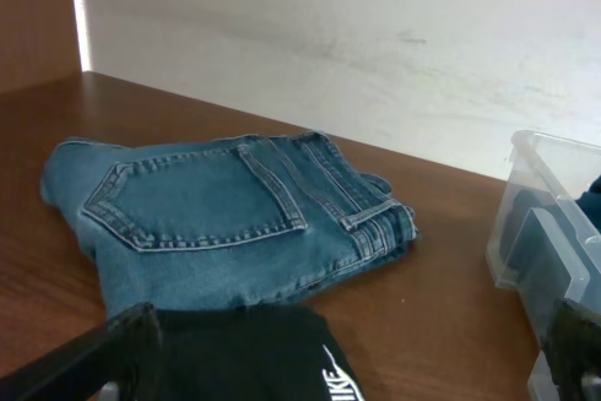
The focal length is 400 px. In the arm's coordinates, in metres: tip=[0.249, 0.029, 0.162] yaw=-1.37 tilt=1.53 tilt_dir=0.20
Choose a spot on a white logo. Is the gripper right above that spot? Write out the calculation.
White logo: at (341, 381)
Spot straight below the gripper: below the picture
Gap right in the picture ≈ 0.019 m
Gap up in the picture ≈ 0.079 m
Picture right, in the arm's axes = (cos(yaw), sin(yaw)) = (cos(-1.37), sin(-1.37)) = (0.199, -0.980)
Picture up, in the arm's axes = (-sin(yaw), cos(yaw)) = (0.980, 0.199)
Move = gap right × picture right + gap up × picture up = 0.019 × (0.199, -0.980) + 0.079 × (0.980, 0.199) = (0.081, -0.003) m
Goal = tip + move = (0.249, 0.029) + (0.081, -0.003) = (0.330, 0.026) m
Length of the move = √(0.081² + (-0.003)²) = 0.081 m
Lined up (within 0.02 m)? 0.081 ≥ 0.02, so no
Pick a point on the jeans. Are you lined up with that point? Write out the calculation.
Jeans: at (225, 223)
Spot straight below the gripper: below the picture
Gap right in the picture ≈ -0.081 m
Gap up in the picture ≈ 0.188 m
Picture right, in the arm's axes = (cos(yaw), sin(yaw)) = (cos(-1.37), sin(-1.37)) = (0.199, -0.980)
Picture up, in the arm's axes = (-sin(yaw), cos(yaw)) = (0.980, 0.199)
Move = gap right × picture right + gap up × picture up = -0.081 × (0.199, -0.980) + 0.188 × (0.980, 0.199) = (0.168, 0.117) m
Goal = tip + move = (0.249, 0.029) + (0.168, 0.117) = (0.417, 0.146) m
Length of the move = √(0.168² + 0.117²) = 0.205 m
Lined up (within 0.02 m)? 0.205 ≥ 0.02, so no
